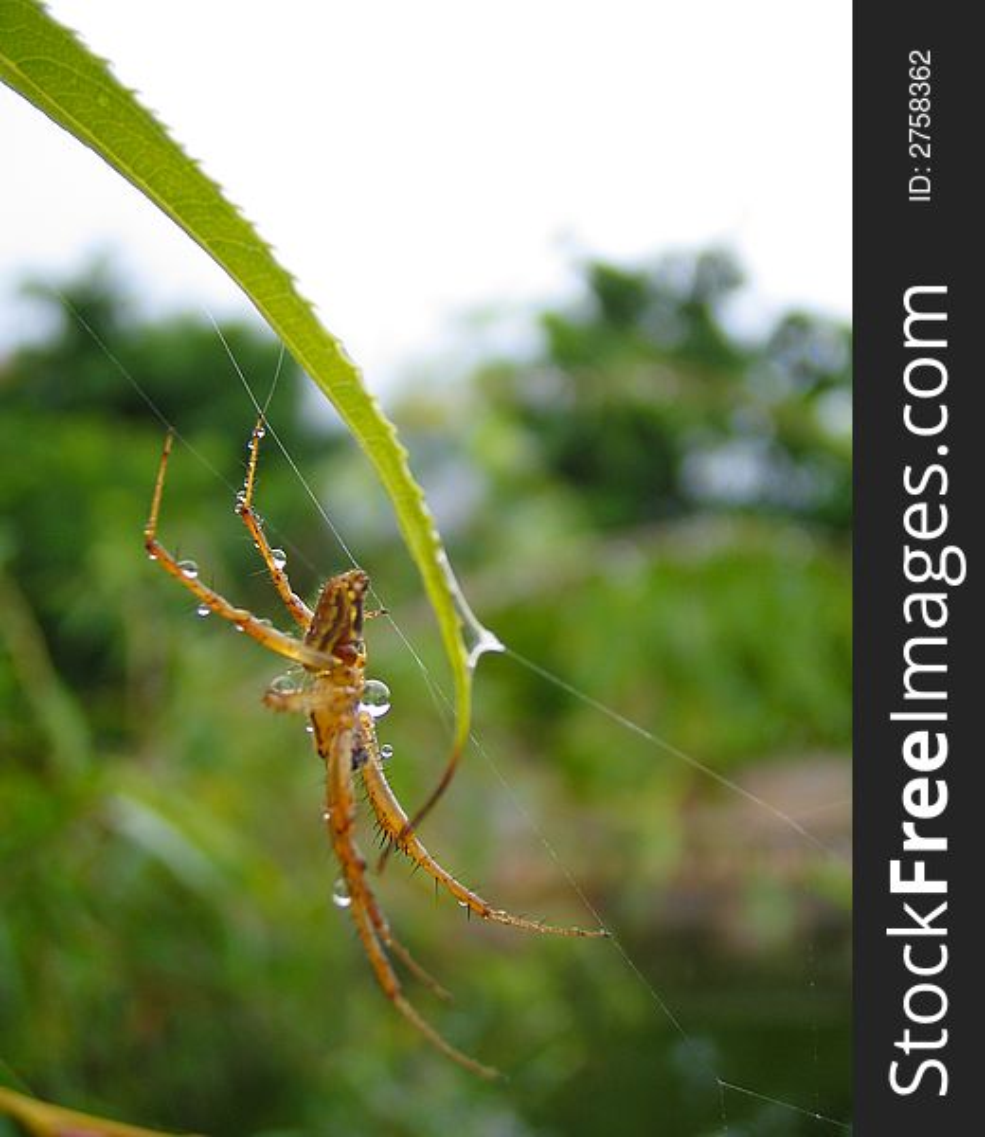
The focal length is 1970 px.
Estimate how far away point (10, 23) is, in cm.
8.3
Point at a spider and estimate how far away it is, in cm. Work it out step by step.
Location: (338, 738)
Edges: (173, 436), (491, 1073)
Size in the image = sqrt((491 - 173)^2 + (1073 - 436)^2) = 712 px
Real size: about 3.8 cm
Distance = focal length * real size / size in the image = 1970 * 3.8 / 712 = 10.5 cm
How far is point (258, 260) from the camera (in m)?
0.082
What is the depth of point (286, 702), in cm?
10.5
